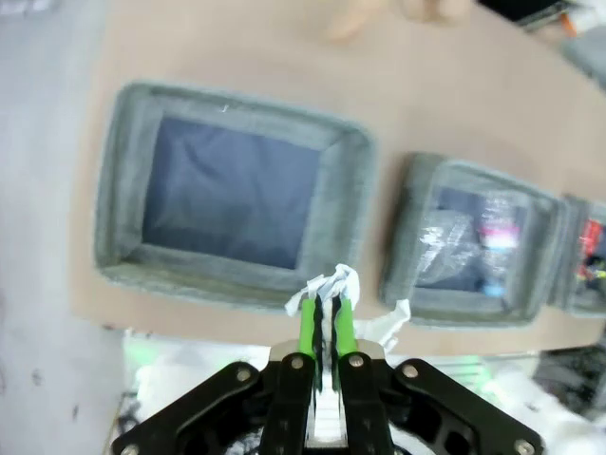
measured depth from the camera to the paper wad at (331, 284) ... 15.3 cm.
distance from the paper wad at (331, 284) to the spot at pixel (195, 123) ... 31.6 cm.
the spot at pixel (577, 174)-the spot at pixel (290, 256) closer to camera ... The spot at pixel (290, 256).
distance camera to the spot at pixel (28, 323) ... 121.9 cm.
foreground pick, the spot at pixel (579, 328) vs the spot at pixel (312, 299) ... The spot at pixel (312, 299).
